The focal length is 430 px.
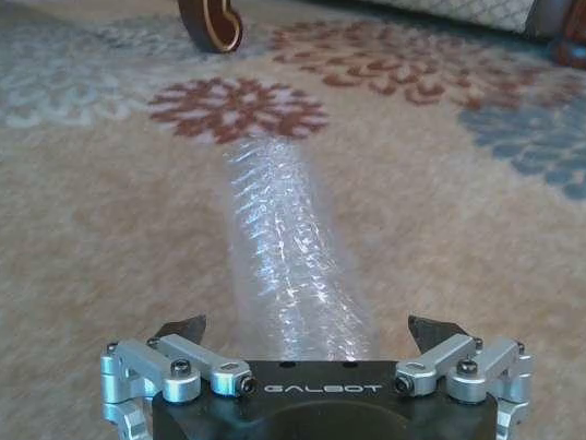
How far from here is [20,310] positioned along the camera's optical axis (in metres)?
0.251

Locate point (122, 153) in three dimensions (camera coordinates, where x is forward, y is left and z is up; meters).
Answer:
(0.421, 0.169, 0.066)

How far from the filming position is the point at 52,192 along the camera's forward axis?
0.355 metres

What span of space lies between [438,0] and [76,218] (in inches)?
37.05

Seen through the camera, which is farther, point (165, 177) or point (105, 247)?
point (165, 177)

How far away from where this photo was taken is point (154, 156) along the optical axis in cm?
42.3

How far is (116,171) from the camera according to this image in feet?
1.286

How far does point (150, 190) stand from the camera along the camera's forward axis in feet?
1.219

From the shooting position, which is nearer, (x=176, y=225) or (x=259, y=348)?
(x=259, y=348)

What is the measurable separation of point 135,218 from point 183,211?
3.8 centimetres

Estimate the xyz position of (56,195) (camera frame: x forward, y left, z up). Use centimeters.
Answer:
(35.1, 19.7, 2.0)

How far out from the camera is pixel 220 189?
0.385 metres

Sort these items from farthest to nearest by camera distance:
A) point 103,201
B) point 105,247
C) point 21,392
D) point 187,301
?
point 103,201, point 105,247, point 187,301, point 21,392

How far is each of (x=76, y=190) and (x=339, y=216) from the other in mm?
223

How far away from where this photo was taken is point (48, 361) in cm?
22.5

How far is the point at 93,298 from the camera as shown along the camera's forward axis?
0.265m

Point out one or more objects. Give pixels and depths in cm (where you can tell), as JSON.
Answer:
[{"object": "curved table leg", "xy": [211, 10], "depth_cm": 65.8}, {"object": "clear crinkly tube", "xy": [287, 257]}]

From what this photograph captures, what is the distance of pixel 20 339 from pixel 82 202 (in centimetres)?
14.0
